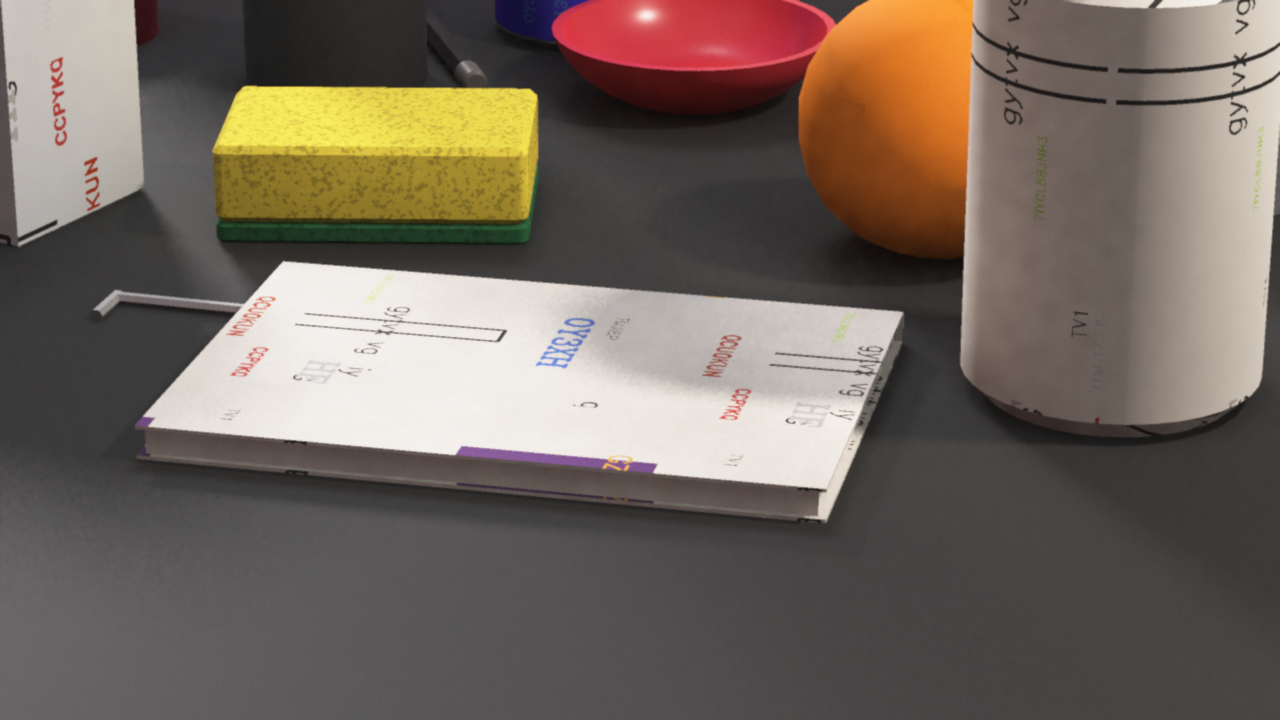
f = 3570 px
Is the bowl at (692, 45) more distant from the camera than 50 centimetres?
Yes

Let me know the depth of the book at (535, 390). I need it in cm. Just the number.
90.8

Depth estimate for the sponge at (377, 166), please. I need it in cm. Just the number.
102.3

